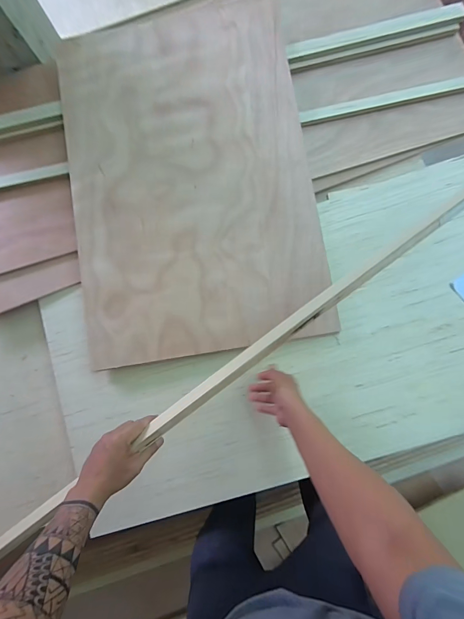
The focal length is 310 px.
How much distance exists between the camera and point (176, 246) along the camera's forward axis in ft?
2.48

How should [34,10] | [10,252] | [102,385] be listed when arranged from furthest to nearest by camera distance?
[34,10]
[10,252]
[102,385]

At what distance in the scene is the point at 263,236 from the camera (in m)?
0.74

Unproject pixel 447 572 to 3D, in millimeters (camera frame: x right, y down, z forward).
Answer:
(191, 232, 269)

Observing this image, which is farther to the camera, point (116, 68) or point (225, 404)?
point (116, 68)

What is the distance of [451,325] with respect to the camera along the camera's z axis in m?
0.69

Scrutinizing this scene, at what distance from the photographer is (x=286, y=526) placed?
1153 mm

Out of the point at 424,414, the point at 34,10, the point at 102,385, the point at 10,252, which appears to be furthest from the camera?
the point at 34,10

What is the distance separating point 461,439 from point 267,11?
1.47 m

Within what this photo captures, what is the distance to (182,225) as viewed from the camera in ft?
2.50

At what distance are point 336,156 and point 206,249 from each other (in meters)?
0.42

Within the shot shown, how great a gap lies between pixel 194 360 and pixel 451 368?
1.916ft

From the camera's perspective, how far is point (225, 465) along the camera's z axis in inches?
28.71

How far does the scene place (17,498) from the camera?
2.527 feet

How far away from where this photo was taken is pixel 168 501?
715 millimetres

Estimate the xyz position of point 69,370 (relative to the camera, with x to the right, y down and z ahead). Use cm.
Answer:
(-40.8, 15.3, 79.1)

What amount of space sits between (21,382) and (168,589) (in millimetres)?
1153

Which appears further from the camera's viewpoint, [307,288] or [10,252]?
[10,252]

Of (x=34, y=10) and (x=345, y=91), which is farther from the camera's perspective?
(x=34, y=10)

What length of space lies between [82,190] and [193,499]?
2.578ft

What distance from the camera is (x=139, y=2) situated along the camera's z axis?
1.48 meters

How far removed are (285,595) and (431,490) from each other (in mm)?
987

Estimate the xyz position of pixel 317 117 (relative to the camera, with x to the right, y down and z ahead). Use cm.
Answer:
(22.7, -50.8, 83.4)
